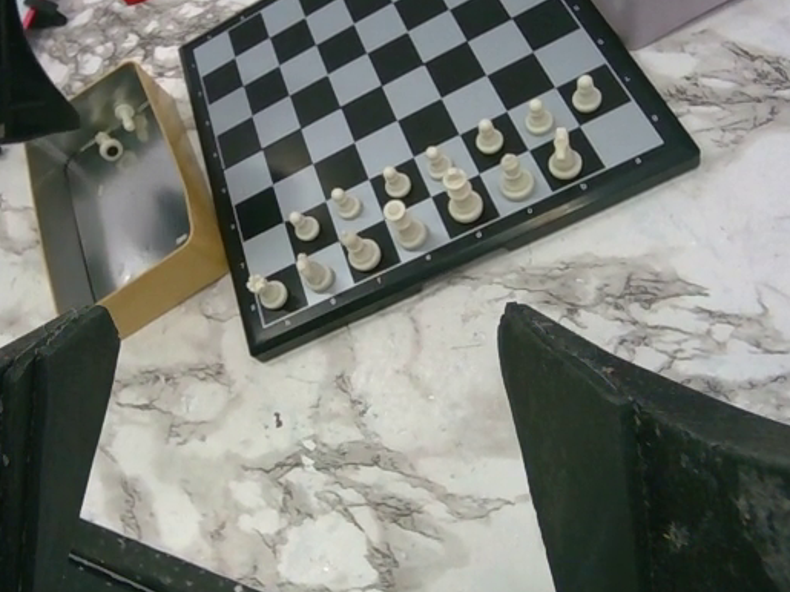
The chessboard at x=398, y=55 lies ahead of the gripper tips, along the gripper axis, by 12.1 inches.
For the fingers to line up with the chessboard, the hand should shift 2.1 inches right.
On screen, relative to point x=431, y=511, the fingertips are higher.
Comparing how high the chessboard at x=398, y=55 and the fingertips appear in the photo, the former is higher.
